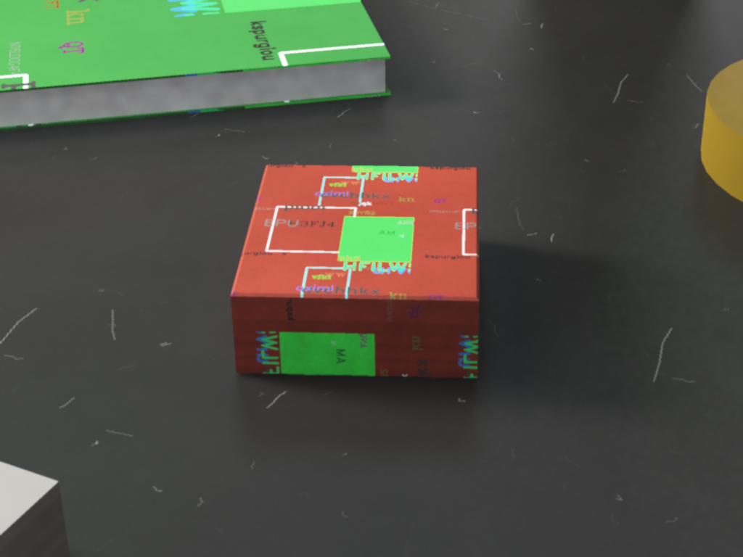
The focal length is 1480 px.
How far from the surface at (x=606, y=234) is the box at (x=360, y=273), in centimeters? ~11.4 centimeters
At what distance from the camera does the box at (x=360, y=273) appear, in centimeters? ~43.3 centimeters
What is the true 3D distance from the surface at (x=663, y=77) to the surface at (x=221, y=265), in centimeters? ~23.2 centimeters
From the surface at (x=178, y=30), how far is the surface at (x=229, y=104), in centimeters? ~5.2 centimeters
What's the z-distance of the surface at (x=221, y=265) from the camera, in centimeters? ~49.4 centimeters
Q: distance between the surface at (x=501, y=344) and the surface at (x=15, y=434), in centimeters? ~14.5 centimeters
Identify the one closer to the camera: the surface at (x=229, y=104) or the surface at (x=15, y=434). the surface at (x=15, y=434)
